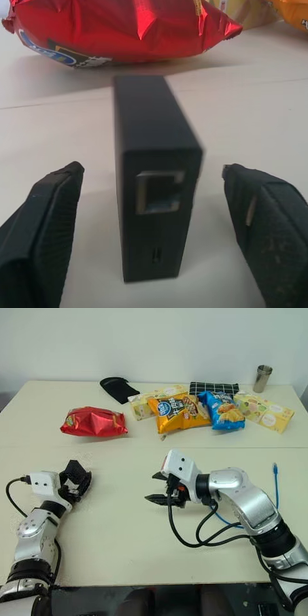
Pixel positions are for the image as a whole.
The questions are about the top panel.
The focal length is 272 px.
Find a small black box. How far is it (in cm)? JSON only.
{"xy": [147, 122], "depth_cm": 7.5}
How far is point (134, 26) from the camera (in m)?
0.193
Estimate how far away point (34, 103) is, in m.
0.199
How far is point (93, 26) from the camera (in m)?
0.186
